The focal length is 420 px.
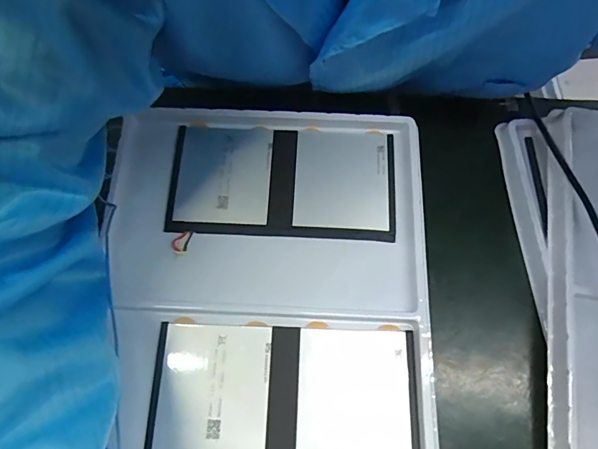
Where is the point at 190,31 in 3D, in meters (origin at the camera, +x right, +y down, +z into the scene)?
(-0.067, -0.119, 0.257)

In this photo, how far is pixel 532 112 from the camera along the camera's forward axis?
14.63 inches

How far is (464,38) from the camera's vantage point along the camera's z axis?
0.821ft

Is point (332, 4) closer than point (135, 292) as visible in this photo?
Yes

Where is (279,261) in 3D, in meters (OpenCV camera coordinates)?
(-0.014, 0.027, 0.308)

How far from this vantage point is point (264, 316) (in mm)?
296

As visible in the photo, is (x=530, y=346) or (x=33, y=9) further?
(x=530, y=346)

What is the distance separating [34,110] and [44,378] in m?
0.130

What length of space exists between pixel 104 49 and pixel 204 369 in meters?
0.202

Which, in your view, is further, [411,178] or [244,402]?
[411,178]

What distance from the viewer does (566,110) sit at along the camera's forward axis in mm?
358

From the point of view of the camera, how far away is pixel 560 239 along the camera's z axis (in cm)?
32.5

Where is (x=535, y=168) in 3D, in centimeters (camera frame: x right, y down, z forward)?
(20.5, -4.9, 36.3)

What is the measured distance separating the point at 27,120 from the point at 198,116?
0.160 meters

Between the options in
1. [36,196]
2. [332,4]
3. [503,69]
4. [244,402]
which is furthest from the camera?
[503,69]

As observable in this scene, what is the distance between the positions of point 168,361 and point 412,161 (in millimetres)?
234

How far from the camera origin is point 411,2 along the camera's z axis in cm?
23.2

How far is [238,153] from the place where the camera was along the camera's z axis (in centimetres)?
33.7

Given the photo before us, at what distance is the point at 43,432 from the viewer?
198 millimetres

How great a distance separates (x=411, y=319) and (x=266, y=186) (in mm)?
146

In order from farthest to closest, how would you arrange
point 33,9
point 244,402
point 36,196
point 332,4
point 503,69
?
point 503,69
point 244,402
point 332,4
point 36,196
point 33,9

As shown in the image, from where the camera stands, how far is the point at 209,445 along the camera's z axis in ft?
0.877

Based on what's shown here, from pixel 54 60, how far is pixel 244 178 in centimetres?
15.8
